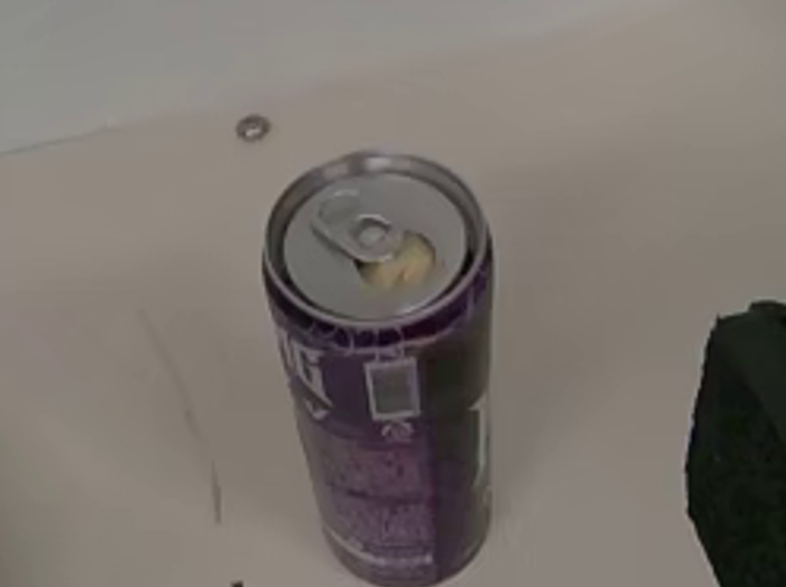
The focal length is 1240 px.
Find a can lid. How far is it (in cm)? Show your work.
Position in the image: (374, 244)
Endpoints: (282, 246), (468, 246)
Size in pixels = 468 - 282 = 186 px
True size ~ 4.5 cm
Depth = focal length * true size / size in pixels = 1240 * 4.5 / 186 = 30.0 cm
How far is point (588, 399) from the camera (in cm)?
43.7
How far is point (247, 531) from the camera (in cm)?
41.7
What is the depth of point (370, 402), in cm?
30.7
